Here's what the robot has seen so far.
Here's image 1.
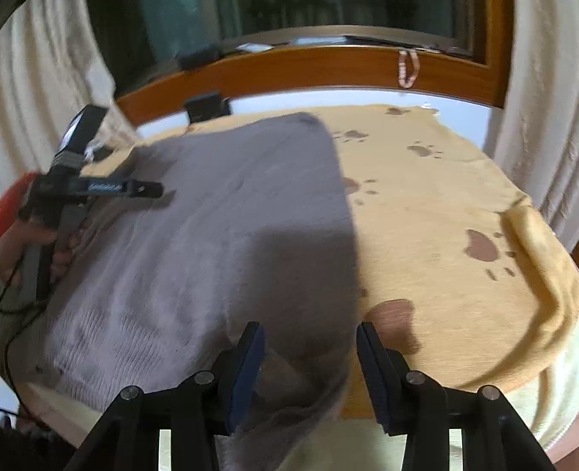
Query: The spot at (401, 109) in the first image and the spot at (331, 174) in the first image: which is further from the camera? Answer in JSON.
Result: {"value": "spot at (401, 109) in the first image"}
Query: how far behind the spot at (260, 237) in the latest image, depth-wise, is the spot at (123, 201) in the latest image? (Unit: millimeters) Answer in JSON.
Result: {"value_mm": 114}
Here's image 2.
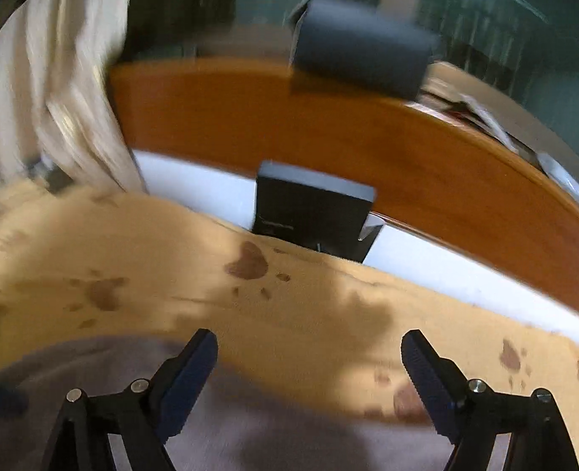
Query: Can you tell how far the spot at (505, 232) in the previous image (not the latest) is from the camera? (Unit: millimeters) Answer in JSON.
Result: {"value_mm": 195}
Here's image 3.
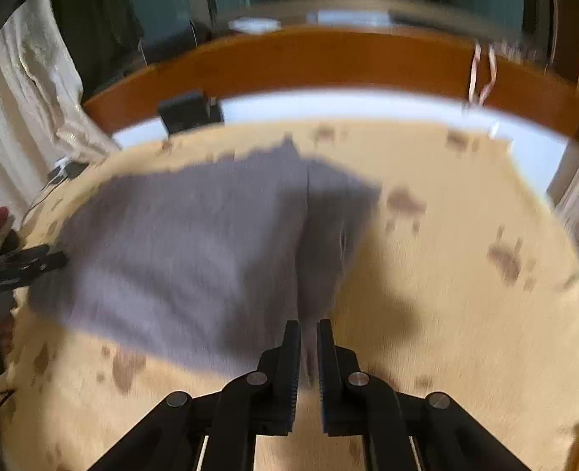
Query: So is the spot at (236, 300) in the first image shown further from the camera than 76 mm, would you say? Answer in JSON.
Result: {"value": true}
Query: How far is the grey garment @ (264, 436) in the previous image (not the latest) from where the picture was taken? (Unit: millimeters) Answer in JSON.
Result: {"value_mm": 109}
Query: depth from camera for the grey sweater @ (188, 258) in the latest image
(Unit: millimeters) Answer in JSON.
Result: {"value_mm": 210}
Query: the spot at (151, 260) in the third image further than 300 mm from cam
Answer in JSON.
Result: {"value": false}
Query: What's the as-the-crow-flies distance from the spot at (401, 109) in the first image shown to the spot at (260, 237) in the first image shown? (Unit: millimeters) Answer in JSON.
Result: {"value_mm": 508}
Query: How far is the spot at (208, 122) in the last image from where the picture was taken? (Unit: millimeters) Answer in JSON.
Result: {"value_mm": 436}
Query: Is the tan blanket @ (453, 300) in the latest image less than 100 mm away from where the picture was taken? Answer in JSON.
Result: {"value": false}
